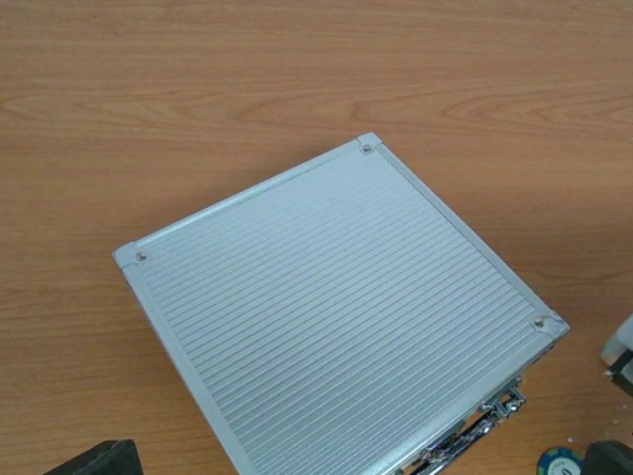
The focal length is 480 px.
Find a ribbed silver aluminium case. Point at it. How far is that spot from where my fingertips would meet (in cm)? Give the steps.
Where the fingertips would meet: at (361, 471), depth ≈ 9.5 cm
Ribbed silver aluminium case: at (336, 320), depth ≈ 28.1 cm
Ahead = object depth - fingertip depth = 28.1 - 9.5 = 18.6 cm
Right of the fingertips ≈ -1.3 cm
Down from the fingertips ≈ -2.1 cm
Total distance = √(ahead² + right² + down²) = √(18.6² + (-1.3)² + (-2.1)²) = 18.8 cm
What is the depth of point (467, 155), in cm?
45.1
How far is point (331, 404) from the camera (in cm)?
25.7
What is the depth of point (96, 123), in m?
0.413
